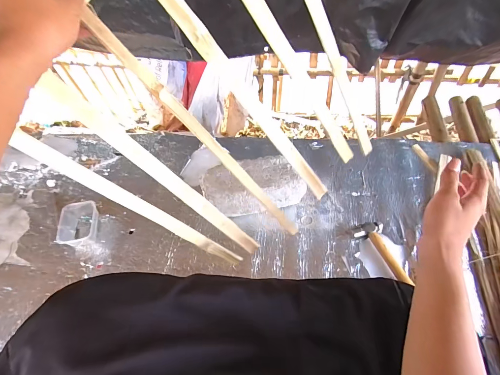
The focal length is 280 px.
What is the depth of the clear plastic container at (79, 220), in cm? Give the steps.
Endpoints: (76, 202), (76, 246)
True size ~ 11.0 cm
Size in the image = 246 - 202 = 44 px
Distance from the camera = focal length * true size / size in the image = 280 * 11.0 / 44 = 70.0 cm
